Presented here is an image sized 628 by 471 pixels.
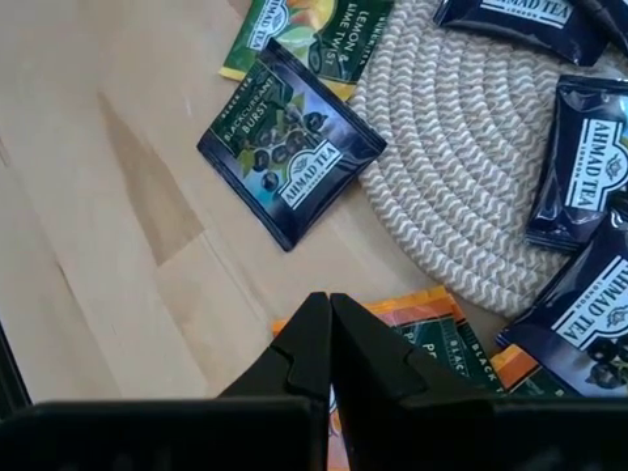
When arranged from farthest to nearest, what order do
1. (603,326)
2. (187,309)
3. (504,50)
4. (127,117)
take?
(127,117), (187,309), (504,50), (603,326)

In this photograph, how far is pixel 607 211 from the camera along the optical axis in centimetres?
15.1

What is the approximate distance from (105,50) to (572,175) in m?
0.25

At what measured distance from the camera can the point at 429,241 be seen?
17.2 centimetres

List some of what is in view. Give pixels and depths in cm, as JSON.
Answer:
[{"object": "round woven mat", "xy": [458, 170], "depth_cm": 17.3}]

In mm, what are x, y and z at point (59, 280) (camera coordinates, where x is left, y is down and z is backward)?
(139, 25, -224)

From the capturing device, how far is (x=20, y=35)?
0.27 m

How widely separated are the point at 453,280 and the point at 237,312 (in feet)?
0.31

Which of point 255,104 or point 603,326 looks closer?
point 603,326

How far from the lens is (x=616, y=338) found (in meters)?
0.14

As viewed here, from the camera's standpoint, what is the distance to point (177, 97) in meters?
0.22

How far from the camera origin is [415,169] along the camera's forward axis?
0.583 ft

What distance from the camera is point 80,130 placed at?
0.783ft

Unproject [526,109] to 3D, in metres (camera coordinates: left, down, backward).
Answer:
(-0.083, -0.050, -0.170)

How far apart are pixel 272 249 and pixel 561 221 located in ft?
0.38

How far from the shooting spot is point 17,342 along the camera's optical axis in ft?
0.74

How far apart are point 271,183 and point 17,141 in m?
0.18
